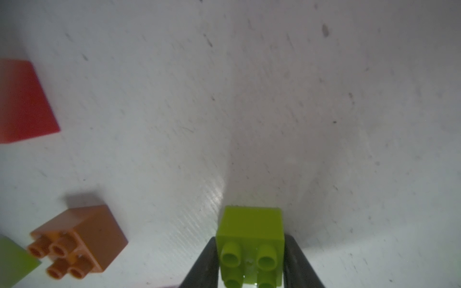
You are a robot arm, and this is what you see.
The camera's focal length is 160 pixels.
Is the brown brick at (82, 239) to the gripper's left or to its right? left
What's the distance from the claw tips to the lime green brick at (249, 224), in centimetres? roughly 2.5cm
